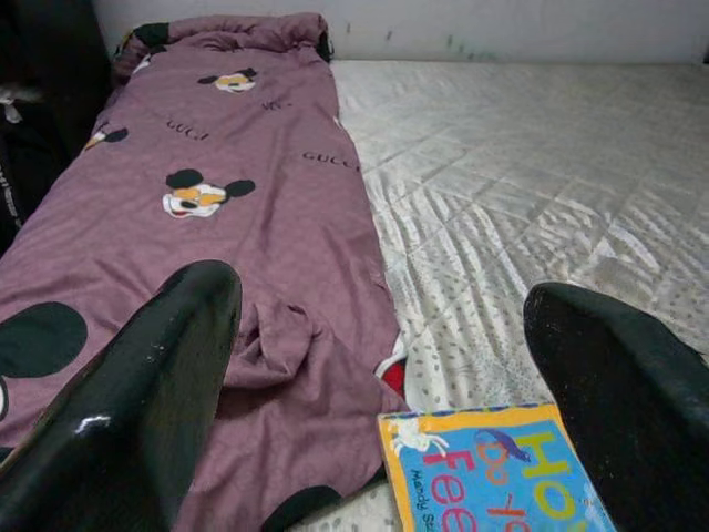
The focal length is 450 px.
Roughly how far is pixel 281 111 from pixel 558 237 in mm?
574

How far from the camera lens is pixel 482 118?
1.00m

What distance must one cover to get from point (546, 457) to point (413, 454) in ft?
0.39

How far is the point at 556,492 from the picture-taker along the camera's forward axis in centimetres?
36.5

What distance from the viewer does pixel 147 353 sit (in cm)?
6.3

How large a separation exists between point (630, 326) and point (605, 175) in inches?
34.05

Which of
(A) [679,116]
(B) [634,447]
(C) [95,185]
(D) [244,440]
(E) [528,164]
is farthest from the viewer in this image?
(A) [679,116]

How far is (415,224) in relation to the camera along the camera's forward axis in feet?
2.18

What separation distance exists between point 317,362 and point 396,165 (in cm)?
51.1

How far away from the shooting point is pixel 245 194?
0.66 m

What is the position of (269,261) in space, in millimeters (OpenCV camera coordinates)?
(-104, -4, 541)

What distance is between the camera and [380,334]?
45.2 cm

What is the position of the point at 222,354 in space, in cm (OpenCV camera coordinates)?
(-2.8, 1.8, 9.3)

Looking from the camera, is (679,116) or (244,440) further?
(679,116)

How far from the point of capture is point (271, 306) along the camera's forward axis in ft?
1.24

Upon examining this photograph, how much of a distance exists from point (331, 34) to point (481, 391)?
1.15m

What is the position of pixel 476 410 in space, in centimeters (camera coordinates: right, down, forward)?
(11.2, 13.5, 41.6)

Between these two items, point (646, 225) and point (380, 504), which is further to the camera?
point (646, 225)

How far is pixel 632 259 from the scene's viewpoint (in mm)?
622

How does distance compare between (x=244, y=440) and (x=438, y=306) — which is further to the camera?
(x=438, y=306)

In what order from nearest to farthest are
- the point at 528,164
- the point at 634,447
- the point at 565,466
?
1. the point at 634,447
2. the point at 565,466
3. the point at 528,164

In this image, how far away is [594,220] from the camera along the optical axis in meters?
0.70

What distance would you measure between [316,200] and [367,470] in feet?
1.30
